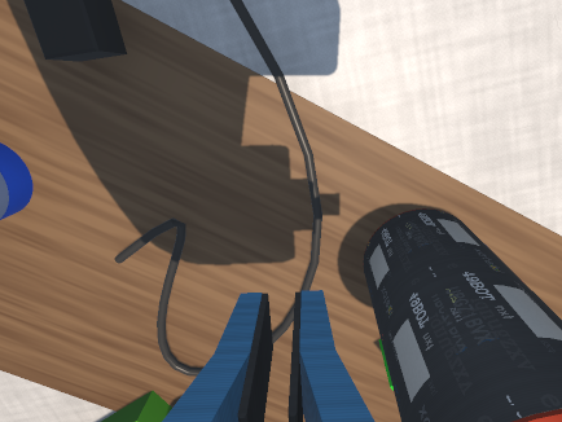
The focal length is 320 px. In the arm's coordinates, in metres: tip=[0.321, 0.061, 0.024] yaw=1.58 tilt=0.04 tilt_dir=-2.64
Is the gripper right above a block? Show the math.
Block: at (75, 25)
Spot straight below the gripper: (298, 205)
Gap right in the picture ≈ -0.087 m
Gap up in the picture ≈ 0.092 m
Picture right, in the arm's axes = (cos(yaw), sin(yaw)) = (cos(1.58), sin(1.58)) = (-0.009, 1.000)
Picture up, in the arm's axes = (-sin(yaw), cos(yaw)) = (-1.000, -0.009)
Move = gap right × picture right + gap up × picture up = -0.087 × (-0.009, 1.000) + 0.092 × (-1.000, -0.009) = (-0.091, -0.088) m
Goal = tip + move = (0.321, 0.061) + (-0.091, -0.088) = (0.230, -0.027) m
Length of the move = √((-0.091)² + (-0.088)²) = 0.127 m
Lined up (within 0.02 m)? 0.127 ≥ 0.02, so no
